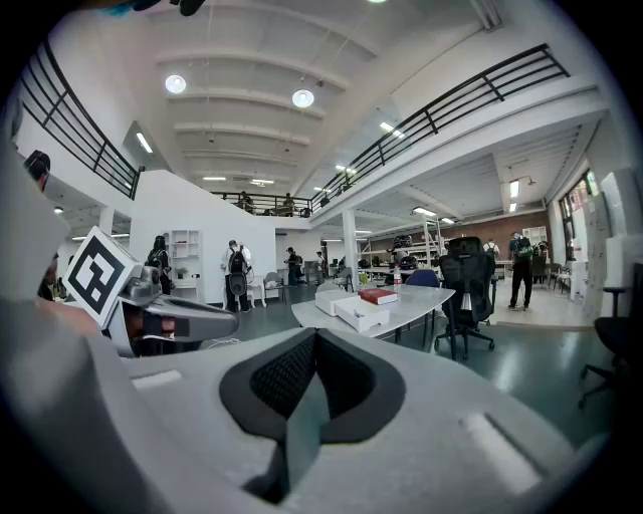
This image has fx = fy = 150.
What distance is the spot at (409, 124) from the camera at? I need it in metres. 2.230 m.
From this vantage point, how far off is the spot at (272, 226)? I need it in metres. 4.009 m.
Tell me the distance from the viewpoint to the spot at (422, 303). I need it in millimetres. 806 mm.
